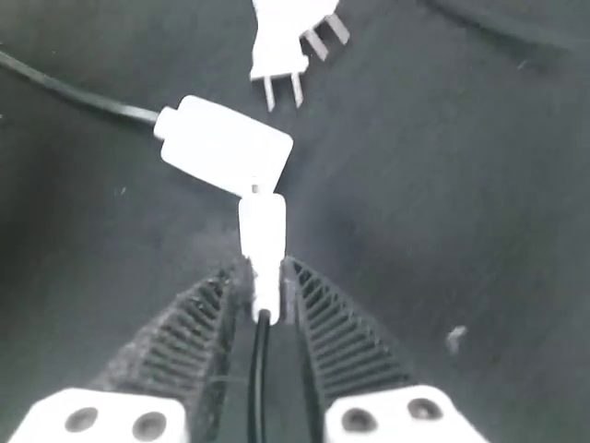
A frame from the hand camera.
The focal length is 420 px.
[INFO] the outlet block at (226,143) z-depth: 17.0 centimeters
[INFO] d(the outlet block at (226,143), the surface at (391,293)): 10.7 centimeters
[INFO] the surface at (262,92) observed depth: 19.0 centimeters
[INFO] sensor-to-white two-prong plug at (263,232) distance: 13.9 centimeters
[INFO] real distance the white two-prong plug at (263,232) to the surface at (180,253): 6.7 centimeters
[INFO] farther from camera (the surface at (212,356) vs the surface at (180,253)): the surface at (180,253)
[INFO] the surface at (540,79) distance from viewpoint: 20.9 centimeters
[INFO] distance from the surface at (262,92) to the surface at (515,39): 12.8 centimeters
